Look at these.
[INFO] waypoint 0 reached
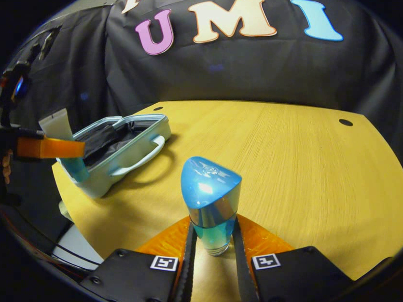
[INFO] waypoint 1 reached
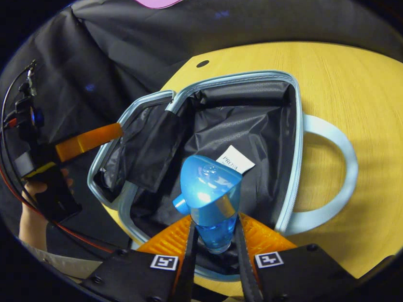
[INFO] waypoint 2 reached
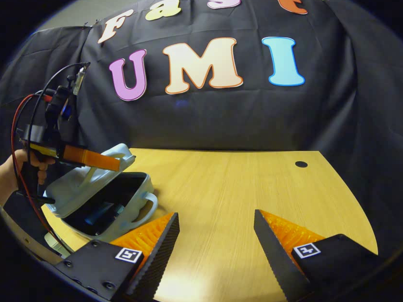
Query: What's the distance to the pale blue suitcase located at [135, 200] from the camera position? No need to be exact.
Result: 16 inches
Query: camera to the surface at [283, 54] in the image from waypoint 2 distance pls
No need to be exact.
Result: 21 inches
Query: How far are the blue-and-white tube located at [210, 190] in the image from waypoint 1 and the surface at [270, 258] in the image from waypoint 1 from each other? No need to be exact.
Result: 2 inches
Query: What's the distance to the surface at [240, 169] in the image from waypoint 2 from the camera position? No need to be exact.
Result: 24 inches
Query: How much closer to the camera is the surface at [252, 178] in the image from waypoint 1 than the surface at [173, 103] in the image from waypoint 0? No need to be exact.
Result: 24 inches
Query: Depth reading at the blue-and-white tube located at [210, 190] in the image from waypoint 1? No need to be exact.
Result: 3 inches
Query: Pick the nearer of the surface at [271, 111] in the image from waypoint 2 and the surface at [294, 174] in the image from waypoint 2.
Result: The surface at [294, 174] in the image from waypoint 2
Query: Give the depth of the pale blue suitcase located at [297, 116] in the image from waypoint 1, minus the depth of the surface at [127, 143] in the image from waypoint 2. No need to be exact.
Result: -31 inches
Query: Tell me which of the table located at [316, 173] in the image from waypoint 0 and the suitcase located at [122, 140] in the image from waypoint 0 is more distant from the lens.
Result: The suitcase
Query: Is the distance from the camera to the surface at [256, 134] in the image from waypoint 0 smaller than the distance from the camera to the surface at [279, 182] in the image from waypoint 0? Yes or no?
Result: No
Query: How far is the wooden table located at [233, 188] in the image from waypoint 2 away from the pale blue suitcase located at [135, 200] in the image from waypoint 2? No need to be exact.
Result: 13 inches
